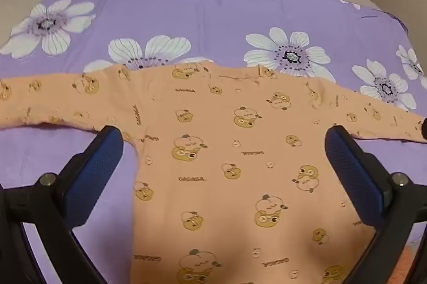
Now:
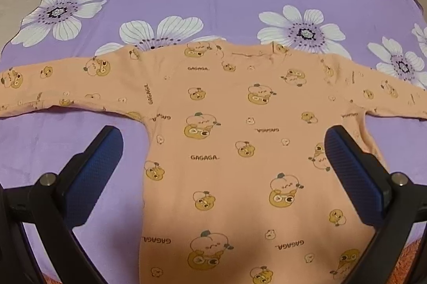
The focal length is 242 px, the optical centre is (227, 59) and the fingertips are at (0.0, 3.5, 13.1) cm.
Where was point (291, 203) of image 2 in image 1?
[276, 223]
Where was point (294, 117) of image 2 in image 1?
[279, 141]
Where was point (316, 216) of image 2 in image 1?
[299, 235]
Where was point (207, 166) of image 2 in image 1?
[194, 188]
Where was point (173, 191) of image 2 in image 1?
[162, 211]
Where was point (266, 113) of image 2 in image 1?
[252, 135]
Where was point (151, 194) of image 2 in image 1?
[141, 213]
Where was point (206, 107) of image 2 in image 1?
[194, 129]
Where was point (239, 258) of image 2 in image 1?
[226, 275]
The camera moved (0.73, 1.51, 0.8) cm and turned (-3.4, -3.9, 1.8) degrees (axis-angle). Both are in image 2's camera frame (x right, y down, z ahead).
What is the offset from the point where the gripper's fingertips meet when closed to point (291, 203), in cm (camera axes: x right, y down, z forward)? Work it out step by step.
Same point in image 1: (276, 223)
Lens distortion: too large to triangulate
Estimated depth ≈ 24.4 cm
Right of the camera ≈ 7.7 cm
Down from the camera ≈ 17.3 cm
From the fingertips = (right, down, depth) − fingertips = (7.7, 17.3, 24.4) − (0.0, 3.5, 13.1) = (7.7, 13.8, 11.3) cm
Between the fingers? no
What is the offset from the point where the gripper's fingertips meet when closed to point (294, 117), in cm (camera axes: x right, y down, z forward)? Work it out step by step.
Same point in image 1: (279, 141)
Lens distortion: small
With the camera's turn undone = (279, 141) rotated by (3.4, 3.9, -1.8) degrees = (298, 125)
Disparity in y = 125 − 117 = 8 px, too small to triangulate
Estimated depth ≈ 35.1 cm
Right of the camera ≈ 10.3 cm
Down from the camera ≈ 8.9 cm
From the fingertips = (right, down, depth) − fingertips = (10.3, 8.9, 35.1) − (0.0, 3.5, 13.1) = (10.3, 5.4, 22.0) cm
Between the fingers? no
